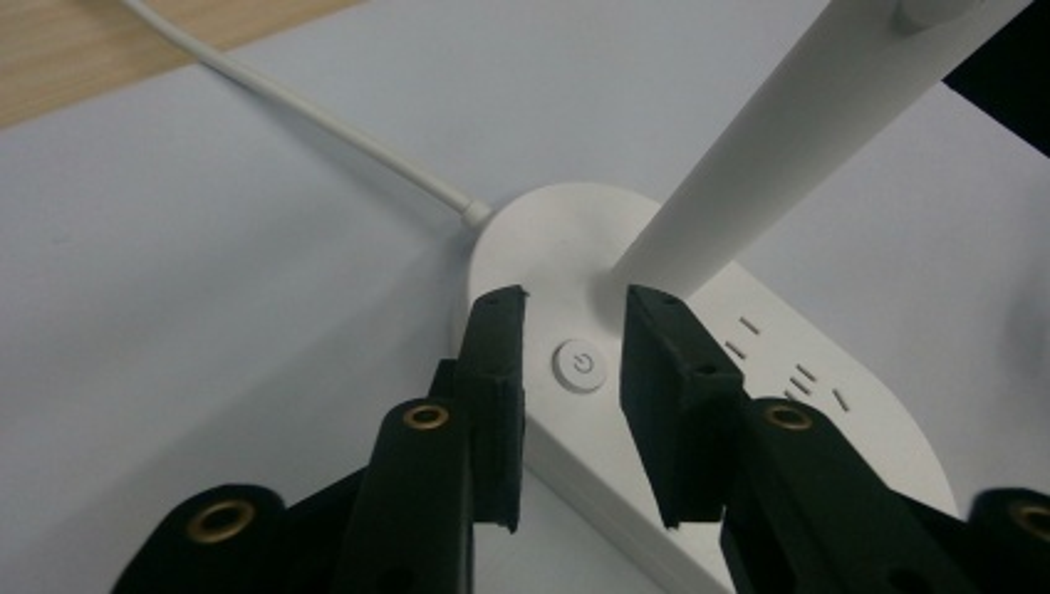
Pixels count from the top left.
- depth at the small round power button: 15.2 cm
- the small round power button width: 1.6 cm
